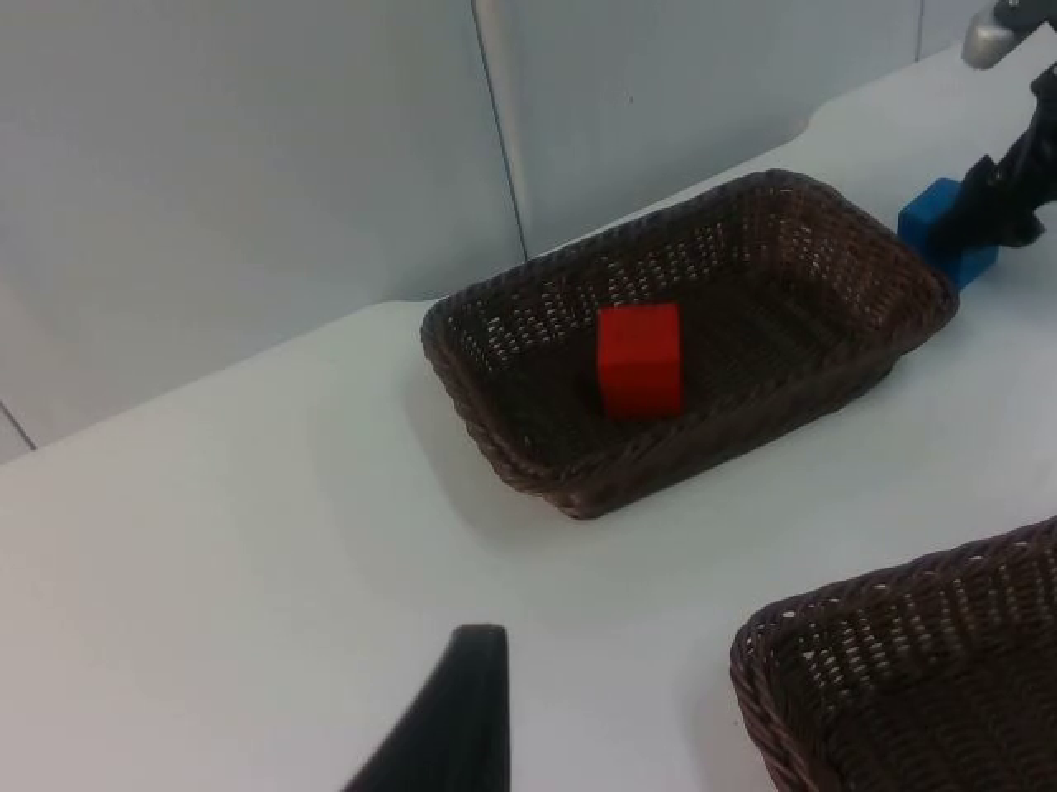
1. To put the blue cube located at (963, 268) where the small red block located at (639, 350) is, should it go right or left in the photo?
Left.
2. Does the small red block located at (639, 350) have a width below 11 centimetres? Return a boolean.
True
